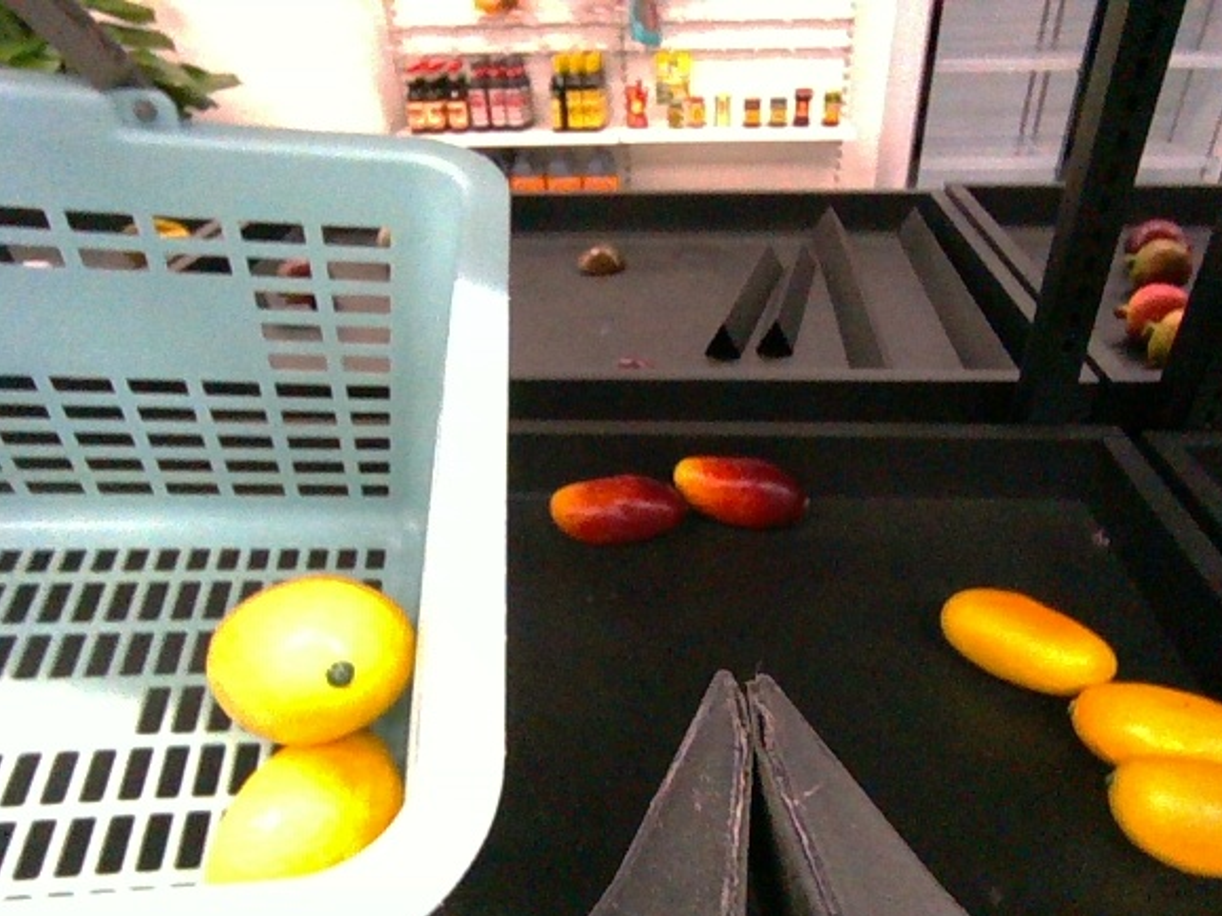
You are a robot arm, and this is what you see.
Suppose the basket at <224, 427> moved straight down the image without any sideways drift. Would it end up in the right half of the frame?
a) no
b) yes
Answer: a
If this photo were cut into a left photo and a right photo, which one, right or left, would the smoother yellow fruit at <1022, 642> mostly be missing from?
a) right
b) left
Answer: b
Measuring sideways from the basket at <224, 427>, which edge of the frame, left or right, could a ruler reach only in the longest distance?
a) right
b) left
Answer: a
